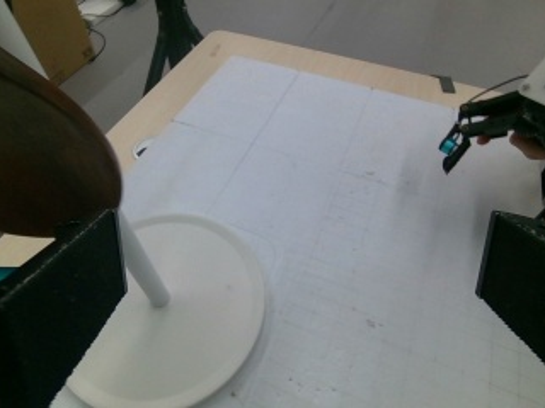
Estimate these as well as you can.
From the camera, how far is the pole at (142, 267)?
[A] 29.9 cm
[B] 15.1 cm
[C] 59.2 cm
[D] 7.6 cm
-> A
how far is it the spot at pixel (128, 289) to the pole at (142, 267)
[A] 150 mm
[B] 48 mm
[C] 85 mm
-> C
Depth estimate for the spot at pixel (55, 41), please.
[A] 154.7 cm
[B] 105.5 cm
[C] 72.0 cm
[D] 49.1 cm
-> A
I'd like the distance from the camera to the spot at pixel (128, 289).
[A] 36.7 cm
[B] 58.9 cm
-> A
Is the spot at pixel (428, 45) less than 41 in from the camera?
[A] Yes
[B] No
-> B
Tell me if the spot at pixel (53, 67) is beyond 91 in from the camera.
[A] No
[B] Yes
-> A
